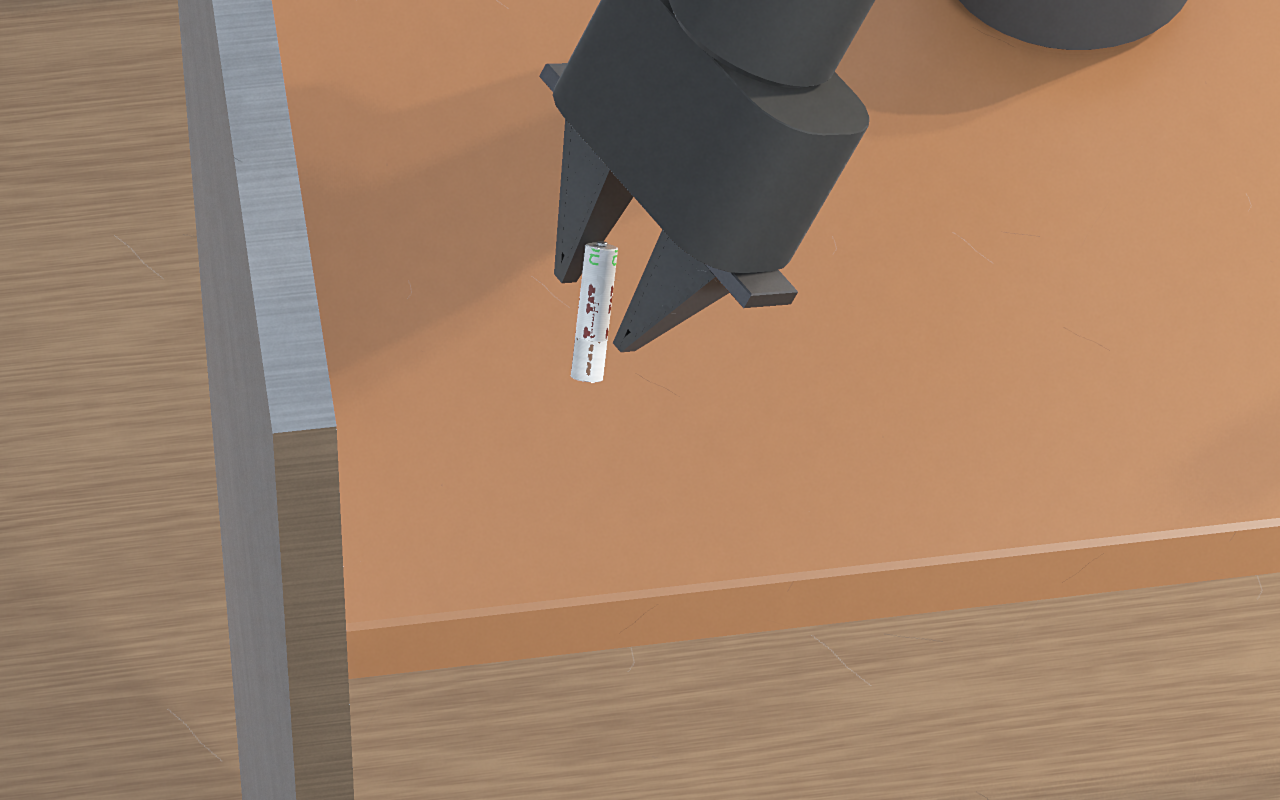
Question: Camera-to-spot at pixel (918,732) range in meters? Return JSON.
Answer: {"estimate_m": 2.44}

Question: Now find how far the battery near (594,312) is from the spot at pixel (125,209). [meters] Return JSON.
Answer: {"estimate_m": 1.35}

Question: the battery near (594,312) or the spot at pixel (125,209) nearer to camera
Return JSON.
Answer: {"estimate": "battery near (594,312)"}

Question: Between the spot at pixel (859,109) and the spot at pixel (1140,6), which is nearer the lens? Return JSON.
Answer: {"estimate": "spot at pixel (859,109)"}

